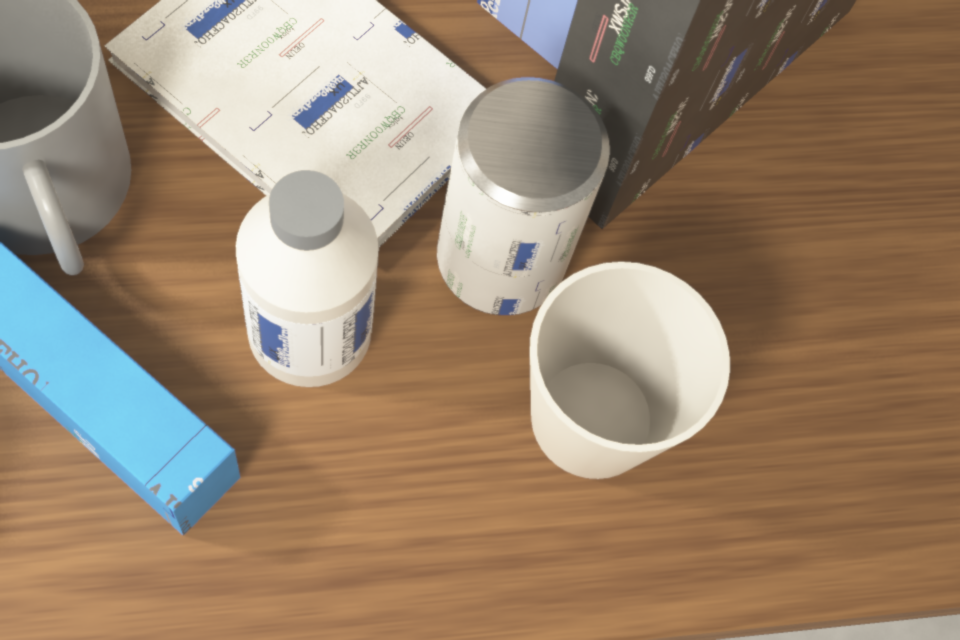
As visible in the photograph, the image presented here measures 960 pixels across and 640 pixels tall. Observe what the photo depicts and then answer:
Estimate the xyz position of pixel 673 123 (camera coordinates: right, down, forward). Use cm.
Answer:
(9.2, -9.3, 63.9)

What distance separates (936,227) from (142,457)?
16.89 inches

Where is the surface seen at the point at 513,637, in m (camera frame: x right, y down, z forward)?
(0.015, 0.145, 0.614)

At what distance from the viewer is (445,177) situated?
0.70 metres

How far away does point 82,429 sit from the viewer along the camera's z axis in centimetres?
58.5

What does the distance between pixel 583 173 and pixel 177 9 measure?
0.26m

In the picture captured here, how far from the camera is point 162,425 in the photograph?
1.924 feet

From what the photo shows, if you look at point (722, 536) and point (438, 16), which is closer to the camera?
point (722, 536)

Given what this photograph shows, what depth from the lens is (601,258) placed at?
69.2 centimetres

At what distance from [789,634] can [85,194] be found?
851 millimetres

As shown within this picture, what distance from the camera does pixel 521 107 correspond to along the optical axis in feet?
1.90

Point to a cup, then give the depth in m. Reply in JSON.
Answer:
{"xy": [623, 368], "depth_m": 0.662}

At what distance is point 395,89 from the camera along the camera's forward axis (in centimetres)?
70.2

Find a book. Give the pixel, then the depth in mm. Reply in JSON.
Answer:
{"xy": [307, 94], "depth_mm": 695}

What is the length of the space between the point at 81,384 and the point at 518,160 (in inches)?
8.45

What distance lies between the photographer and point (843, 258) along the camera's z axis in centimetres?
70.8

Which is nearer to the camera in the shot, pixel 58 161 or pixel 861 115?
pixel 58 161

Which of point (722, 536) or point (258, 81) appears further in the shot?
point (258, 81)

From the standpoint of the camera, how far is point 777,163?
0.73 meters
